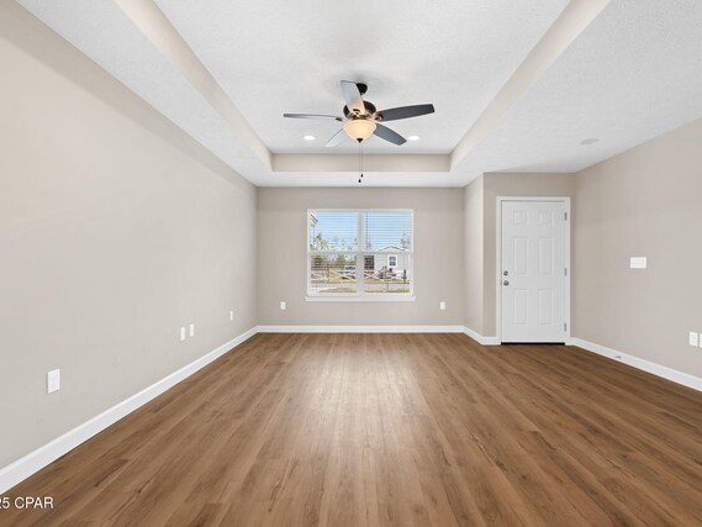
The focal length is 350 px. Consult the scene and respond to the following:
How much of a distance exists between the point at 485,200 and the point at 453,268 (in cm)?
141

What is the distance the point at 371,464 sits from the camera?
2016mm

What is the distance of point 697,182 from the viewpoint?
3.22 m

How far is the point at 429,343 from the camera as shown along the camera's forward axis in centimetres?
519

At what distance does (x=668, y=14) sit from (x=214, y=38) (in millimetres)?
2839

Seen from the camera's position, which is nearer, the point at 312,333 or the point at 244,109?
the point at 244,109

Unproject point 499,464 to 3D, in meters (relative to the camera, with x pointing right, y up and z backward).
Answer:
(0.86, -1.16, -2.00)

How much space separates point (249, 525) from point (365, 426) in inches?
43.8

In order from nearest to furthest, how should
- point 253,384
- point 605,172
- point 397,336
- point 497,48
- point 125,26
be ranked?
point 125,26 < point 497,48 < point 253,384 < point 605,172 < point 397,336

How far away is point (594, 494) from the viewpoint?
1.73 metres

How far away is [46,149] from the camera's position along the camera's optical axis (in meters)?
2.08

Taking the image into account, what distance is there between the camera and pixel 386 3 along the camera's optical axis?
2.20 meters

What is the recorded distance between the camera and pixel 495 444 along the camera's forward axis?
87.7 inches

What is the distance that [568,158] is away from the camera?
4.44 metres

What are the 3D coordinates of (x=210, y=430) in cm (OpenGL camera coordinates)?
(-99, -118, -249)

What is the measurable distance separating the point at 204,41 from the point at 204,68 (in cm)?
36

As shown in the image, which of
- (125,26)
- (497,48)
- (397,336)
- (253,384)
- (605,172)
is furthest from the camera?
(397,336)

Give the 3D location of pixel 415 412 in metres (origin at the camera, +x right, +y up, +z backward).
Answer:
(0.51, -1.18, -2.74)

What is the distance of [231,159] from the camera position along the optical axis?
4.59m

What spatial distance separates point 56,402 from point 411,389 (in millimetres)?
2622

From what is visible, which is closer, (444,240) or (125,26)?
(125,26)

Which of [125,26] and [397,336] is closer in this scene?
[125,26]

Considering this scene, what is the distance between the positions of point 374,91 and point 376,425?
2931 millimetres
